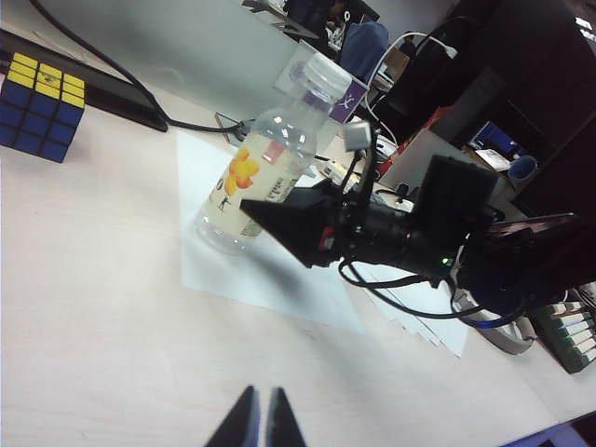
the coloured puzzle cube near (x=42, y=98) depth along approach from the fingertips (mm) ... 276
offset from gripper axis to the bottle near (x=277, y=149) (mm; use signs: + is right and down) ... [-18, 41]
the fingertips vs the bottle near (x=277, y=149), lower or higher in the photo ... lower
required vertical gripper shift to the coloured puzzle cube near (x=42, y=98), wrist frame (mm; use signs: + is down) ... -4
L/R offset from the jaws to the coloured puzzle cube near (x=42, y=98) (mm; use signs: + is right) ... -202
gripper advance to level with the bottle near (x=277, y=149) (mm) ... 288
